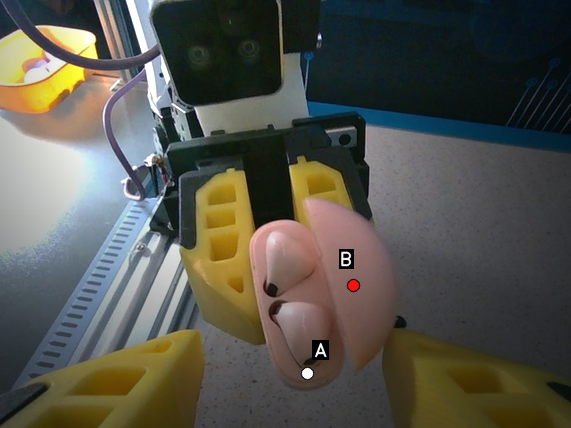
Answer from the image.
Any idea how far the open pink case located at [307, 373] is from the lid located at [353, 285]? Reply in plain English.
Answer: Looks like 0.027 m.
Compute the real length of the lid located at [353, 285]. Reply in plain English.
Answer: 0.038 m.
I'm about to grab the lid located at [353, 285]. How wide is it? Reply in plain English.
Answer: 0.016 m or so.
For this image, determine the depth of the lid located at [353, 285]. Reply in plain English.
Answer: 0.086 m or so.
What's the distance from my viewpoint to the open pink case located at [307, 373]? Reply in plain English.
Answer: Somewhere near 0.090 m.
